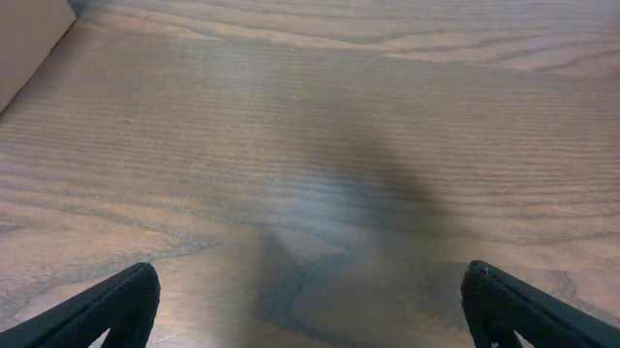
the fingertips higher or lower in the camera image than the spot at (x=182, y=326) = higher
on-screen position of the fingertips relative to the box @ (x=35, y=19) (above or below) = below
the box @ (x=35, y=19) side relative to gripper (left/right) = left
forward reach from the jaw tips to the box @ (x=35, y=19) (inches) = 7.2
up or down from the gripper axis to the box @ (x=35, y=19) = up
